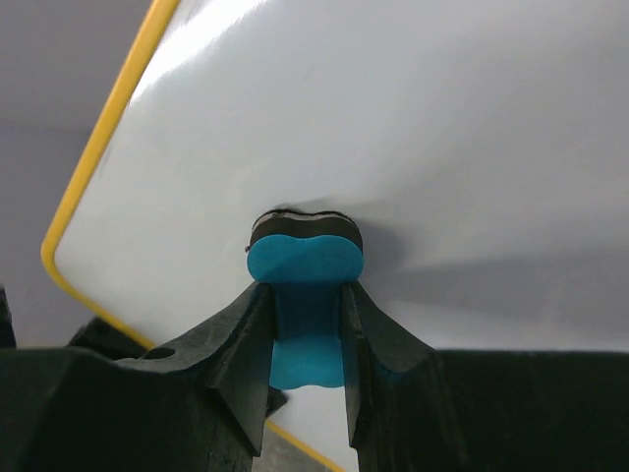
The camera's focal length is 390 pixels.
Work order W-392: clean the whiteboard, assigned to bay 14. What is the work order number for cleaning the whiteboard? The work order number is W-392.
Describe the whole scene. A dark two-fingered gripper is holding a blue eraser with a dark pad against a glossy white board. The board has a coloured rim with a rounded corner, and a plain grey surface is visible beyond it. Light reflects off the board near the upper left, and a soft shadow falls to the right of the eraser.
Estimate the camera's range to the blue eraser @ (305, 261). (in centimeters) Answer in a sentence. The estimated depth of the blue eraser @ (305, 261) from the camera is 12.3 cm.
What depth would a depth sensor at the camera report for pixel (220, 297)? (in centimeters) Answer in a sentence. The distance from the camera to pixel (220, 297) is 17.7 cm.
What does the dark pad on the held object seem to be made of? Felt or a similar soft fabric
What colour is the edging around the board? Yellow
